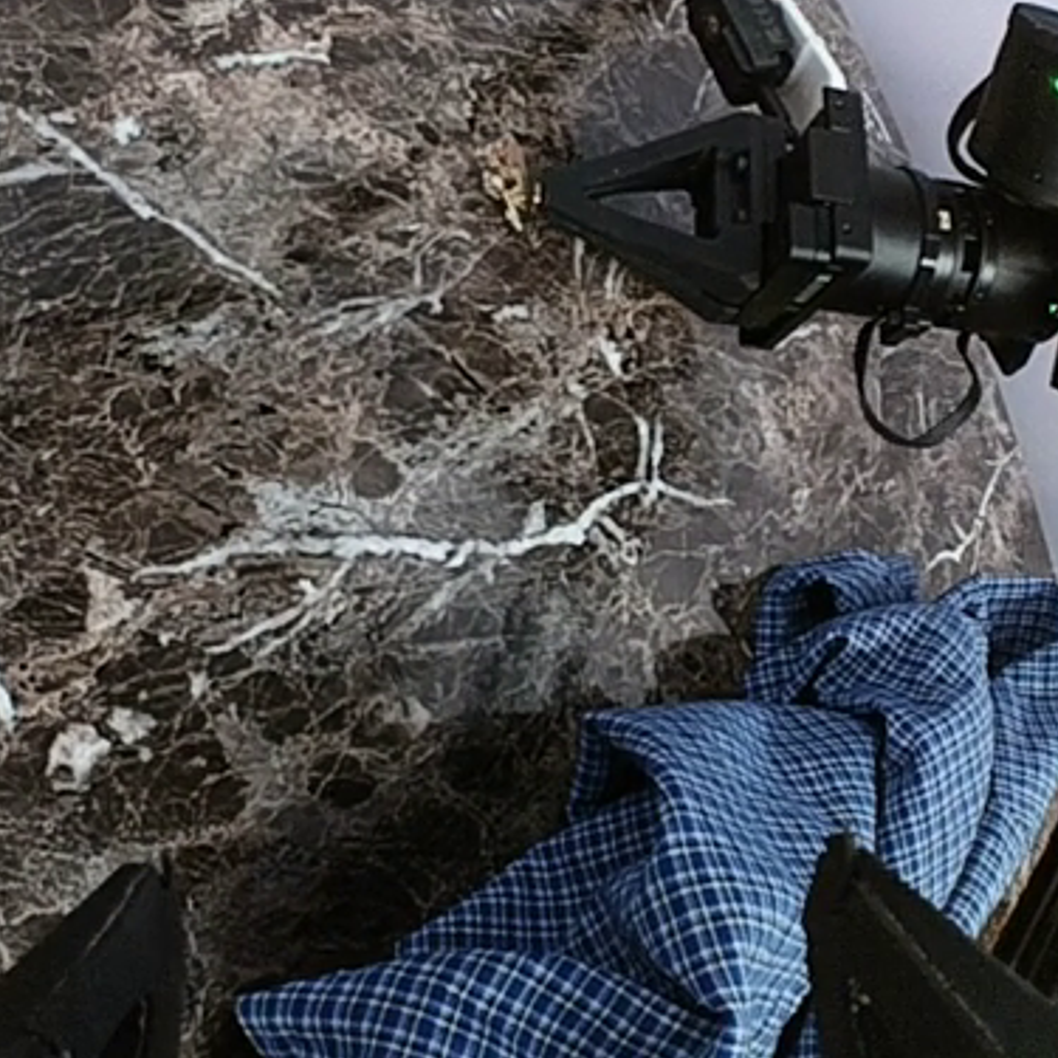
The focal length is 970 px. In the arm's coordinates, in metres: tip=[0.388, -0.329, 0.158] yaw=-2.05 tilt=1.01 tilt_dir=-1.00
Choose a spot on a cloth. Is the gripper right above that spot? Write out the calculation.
Cloth: at (633, 957)
Going straight down, the gripper lands at: (91, 846)
Gap right in the image ≈ 0.096 m
Gap up in the image ≈ -0.022 m
Image right, in the arm's axes = (cos(yaw), sin(yaw)) = (cos(-2.05), sin(-2.05)) = (-0.461, -0.887)
Image up, in the arm's axes = (-sin(yaw), cos(yaw)) = (0.887, -0.461)
Move = gap right · image right + gap up · image up = 0.096 · (-0.461, -0.887) + (-0.022) · (0.887, -0.461) = (-0.064, -0.075) m
Goal = tip + move = (0.388, -0.329) + (-0.064, -0.075) = (0.324, -0.404) m
Length of the move = √((-0.064)² + (-0.075)²) = 0.099 m
Lined up (within 0.02 m)? 0.099 ≥ 0.02, so no
